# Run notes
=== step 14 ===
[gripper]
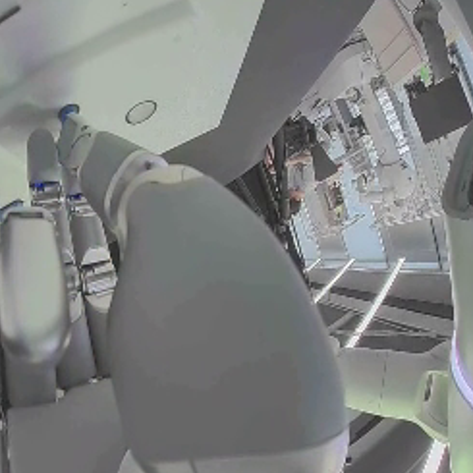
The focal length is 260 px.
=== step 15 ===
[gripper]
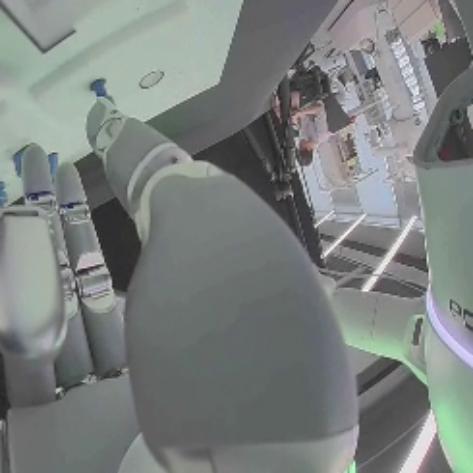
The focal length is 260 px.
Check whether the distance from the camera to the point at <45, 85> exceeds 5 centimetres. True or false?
True.
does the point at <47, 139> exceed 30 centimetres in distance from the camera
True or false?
False.
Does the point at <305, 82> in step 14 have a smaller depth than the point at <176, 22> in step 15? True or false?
False.
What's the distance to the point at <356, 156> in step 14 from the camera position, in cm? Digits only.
339.1
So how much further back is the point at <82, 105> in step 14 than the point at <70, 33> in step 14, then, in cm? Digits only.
3.9
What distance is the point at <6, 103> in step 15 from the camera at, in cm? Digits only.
10.7
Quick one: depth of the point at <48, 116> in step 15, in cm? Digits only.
14.9
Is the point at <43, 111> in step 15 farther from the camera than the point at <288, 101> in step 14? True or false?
False.
